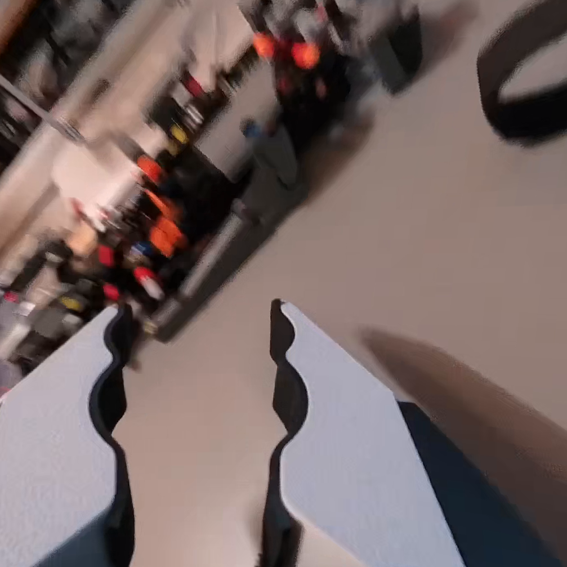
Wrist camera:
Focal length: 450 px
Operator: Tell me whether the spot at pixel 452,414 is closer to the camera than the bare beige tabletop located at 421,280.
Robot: Yes
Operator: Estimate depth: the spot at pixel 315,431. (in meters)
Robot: 0.084 m
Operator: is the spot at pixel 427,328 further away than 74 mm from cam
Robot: Yes
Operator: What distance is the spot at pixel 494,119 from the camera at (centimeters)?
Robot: 16.5 cm
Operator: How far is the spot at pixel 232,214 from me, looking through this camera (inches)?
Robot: 8.2 in
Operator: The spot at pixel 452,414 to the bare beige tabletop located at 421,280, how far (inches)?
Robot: 1.9 in
